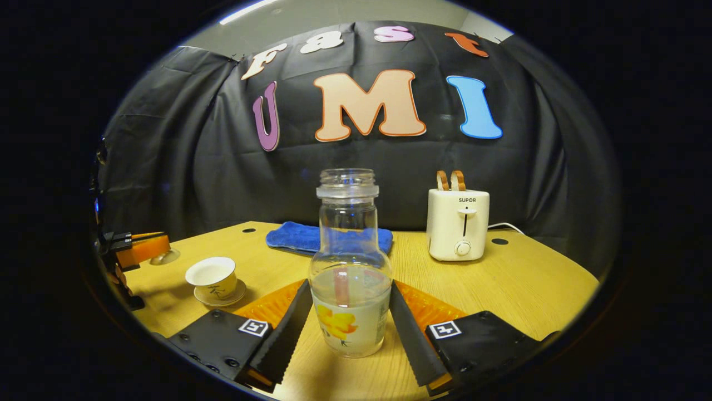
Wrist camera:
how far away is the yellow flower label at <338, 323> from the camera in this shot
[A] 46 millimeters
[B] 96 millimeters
[B] 96 millimeters
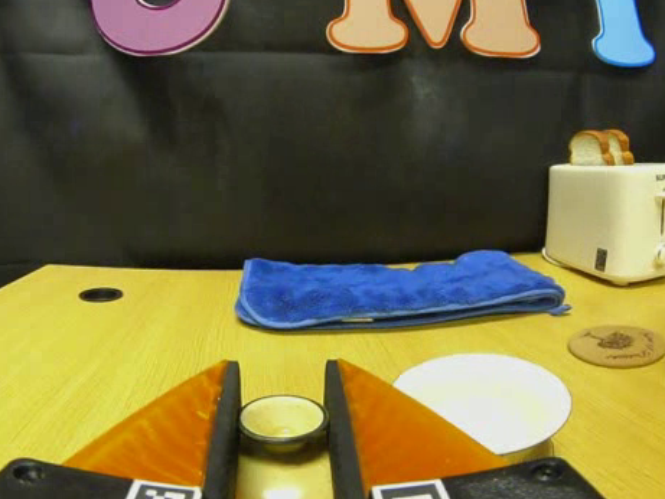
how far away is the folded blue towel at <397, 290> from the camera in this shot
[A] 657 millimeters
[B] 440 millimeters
[B] 440 millimeters
